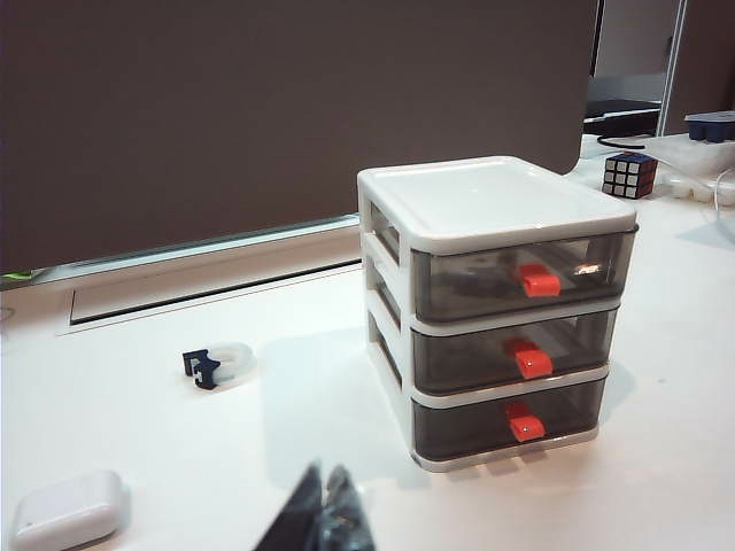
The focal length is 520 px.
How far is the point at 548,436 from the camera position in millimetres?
343

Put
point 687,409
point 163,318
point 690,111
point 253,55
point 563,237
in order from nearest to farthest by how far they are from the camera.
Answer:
point 563,237, point 687,409, point 163,318, point 253,55, point 690,111

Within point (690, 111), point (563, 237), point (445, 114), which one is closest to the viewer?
point (563, 237)

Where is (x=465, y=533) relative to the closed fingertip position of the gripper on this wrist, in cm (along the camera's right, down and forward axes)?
(5.8, 10.4, 19.5)

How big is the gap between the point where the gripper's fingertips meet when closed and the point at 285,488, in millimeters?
252

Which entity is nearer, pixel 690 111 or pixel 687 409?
pixel 687 409

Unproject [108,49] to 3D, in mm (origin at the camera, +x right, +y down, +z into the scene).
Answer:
(-283, -240, 552)

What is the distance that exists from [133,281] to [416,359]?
0.446 metres

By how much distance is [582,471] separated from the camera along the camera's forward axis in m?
0.328

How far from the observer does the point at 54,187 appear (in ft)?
1.910

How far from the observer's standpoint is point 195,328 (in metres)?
0.513

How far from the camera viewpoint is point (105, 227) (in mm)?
623

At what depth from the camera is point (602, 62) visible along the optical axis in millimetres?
1057

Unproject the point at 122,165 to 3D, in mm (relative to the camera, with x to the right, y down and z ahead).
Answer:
(-293, -128, 602)

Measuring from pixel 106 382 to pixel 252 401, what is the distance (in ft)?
0.433

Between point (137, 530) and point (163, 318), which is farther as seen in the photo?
point (163, 318)

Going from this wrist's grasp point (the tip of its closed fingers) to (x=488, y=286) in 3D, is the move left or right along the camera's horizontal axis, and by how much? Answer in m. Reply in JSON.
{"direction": "right", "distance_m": 0.070}

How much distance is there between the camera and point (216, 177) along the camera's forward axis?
65.3cm

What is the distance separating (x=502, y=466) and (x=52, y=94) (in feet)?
1.850

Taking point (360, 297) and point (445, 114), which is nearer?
point (360, 297)

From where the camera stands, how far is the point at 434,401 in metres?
0.310

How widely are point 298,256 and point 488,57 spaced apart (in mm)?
393

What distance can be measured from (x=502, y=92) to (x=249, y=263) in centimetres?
44.8

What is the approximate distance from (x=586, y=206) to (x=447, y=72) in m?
0.489

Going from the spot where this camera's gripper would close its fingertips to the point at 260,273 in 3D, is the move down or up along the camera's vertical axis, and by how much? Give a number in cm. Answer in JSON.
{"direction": "up", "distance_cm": 4.2}

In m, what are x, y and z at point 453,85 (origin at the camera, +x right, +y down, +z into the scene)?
(0.107, -0.271, 0.739)

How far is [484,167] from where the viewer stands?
0.408 metres
